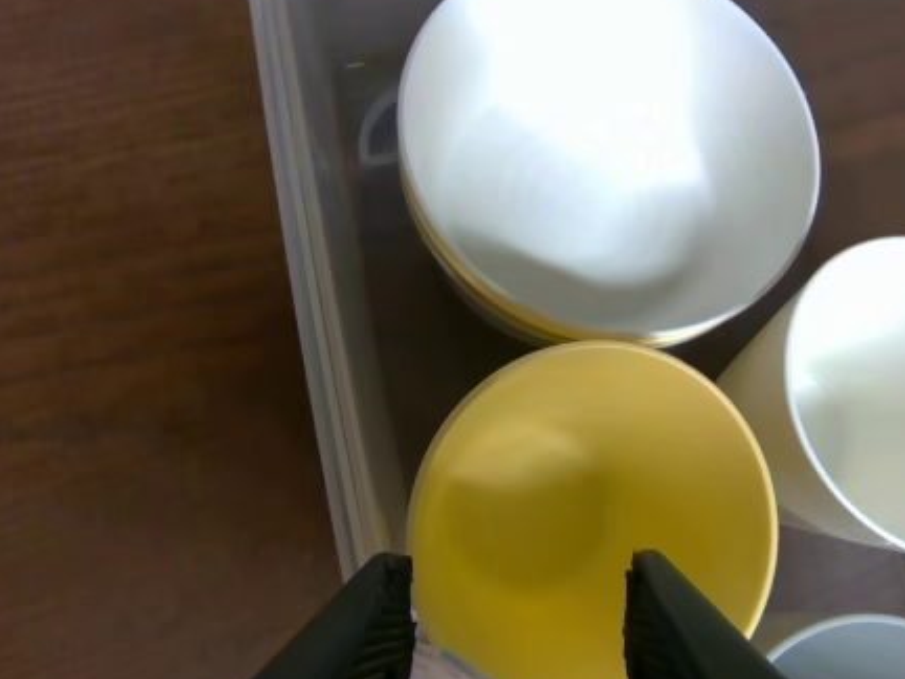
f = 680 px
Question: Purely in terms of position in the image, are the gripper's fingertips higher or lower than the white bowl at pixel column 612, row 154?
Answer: lower

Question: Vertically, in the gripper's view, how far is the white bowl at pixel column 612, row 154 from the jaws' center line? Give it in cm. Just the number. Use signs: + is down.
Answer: -2.9

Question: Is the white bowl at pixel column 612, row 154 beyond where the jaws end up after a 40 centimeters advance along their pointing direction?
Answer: nope

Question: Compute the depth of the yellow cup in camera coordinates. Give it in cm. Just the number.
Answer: 16.0

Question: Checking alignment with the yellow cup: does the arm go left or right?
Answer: right

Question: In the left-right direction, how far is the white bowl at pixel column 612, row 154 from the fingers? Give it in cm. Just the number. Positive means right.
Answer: 3.8

